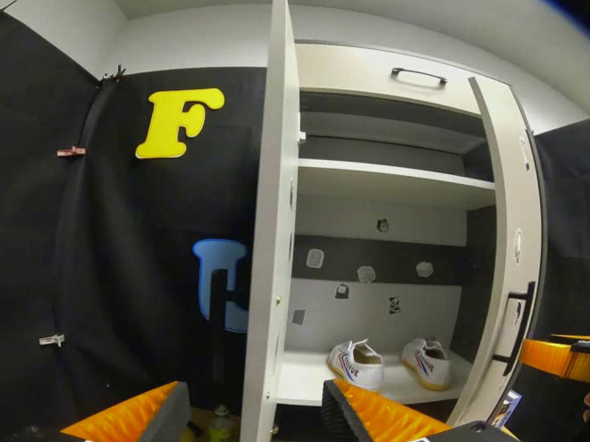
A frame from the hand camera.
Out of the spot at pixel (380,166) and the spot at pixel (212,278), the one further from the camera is the spot at pixel (212,278).
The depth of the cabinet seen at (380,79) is 0.476 m.
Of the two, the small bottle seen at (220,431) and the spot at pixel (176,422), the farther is the small bottle seen at (220,431).
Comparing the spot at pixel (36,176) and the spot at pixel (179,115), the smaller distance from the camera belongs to the spot at pixel (36,176).
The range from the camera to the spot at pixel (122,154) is 0.875 m.
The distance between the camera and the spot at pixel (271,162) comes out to 0.196 m.
